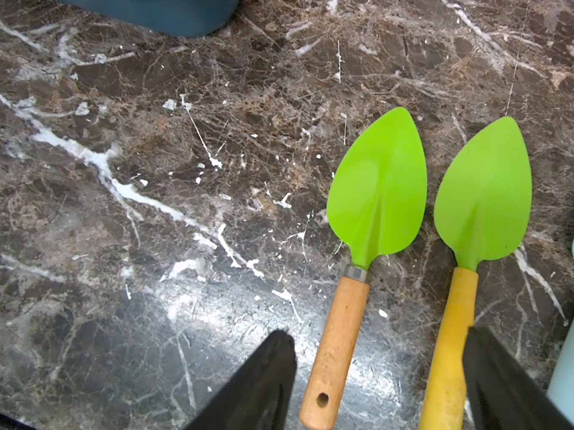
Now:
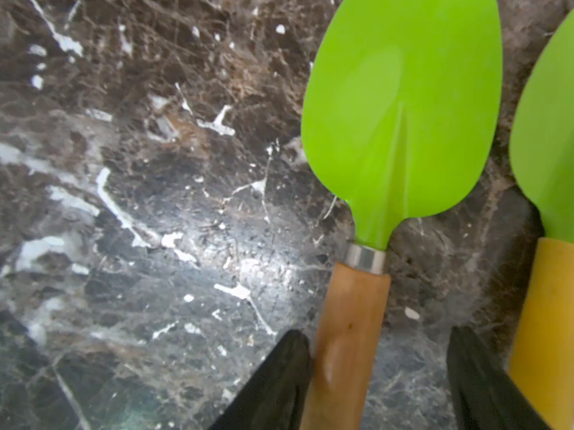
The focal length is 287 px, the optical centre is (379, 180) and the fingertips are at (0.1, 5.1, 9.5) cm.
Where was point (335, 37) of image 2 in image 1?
[345, 163]
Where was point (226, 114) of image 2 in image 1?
[288, 197]
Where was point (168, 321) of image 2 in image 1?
[244, 312]
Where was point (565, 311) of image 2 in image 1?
[464, 306]
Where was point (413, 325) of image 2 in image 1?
[383, 320]
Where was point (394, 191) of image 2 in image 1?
[373, 238]
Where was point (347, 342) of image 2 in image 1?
[345, 315]
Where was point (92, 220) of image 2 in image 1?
[212, 251]
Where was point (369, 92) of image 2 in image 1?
[361, 188]
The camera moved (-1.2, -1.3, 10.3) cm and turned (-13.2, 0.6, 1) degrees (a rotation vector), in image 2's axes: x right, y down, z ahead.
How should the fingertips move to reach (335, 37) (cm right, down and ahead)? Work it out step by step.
In image 1: (345, 163)
Lens distortion: small, but non-square pixels can throw off triangulation
Depth ≈ 10.1 cm
Right of the camera ≈ -1.5 cm
Down from the camera ≈ -4.7 cm
Offset = (right, down, depth) - fingertips = (-1.5, -4.7, 10.1) - (0.1, 5.1, 9.5) = (-1.6, -9.8, 0.6) cm
Is that point where the fingertips would close? no
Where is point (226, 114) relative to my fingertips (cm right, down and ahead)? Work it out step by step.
In image 1: (288, 197)
Lens distortion: small
With the camera's turn undone = (288, 197) rotated by (13.2, -0.6, -1) degrees = (283, 132)
Shift in x = 283 - 226 = 57 px
Pixels from centre = 283 - 379 = -96 px
Depth = (focal length * move right - pixels from centre * move ahead) / shift = (287 * (-1.2) - (-96) * 10.3) / 57 = (-344.4 - (-988.8)) / 57 = 644.4 / 57 = 11.3 cm
Right of the camera ≈ -6.0 cm
Down from the camera ≈ -2.4 cm
Offset = (right, down, depth) - fingertips = (-6.0, -2.4, 11.3) - (0.1, 5.1, 9.5) = (-6.1, -7.5, 1.8) cm
Is that point where the fingertips would close? no
